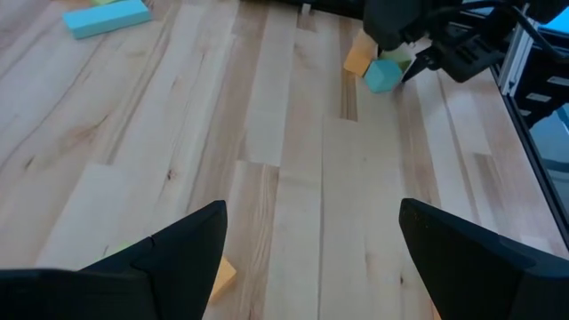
end effector centering move for the light blue block at (382, 76) ... 108 mm right, 34 mm up
wrist-cam end effector alignment to the orange block at (226, 276) ... 54 mm left, 91 mm down
the green block at (404, 61) gripper-relative location ... 144 mm right, 52 mm up, 309 mm forward
approach-axis distance from fingertips to the light blue block at (382, 76) ... 279 mm
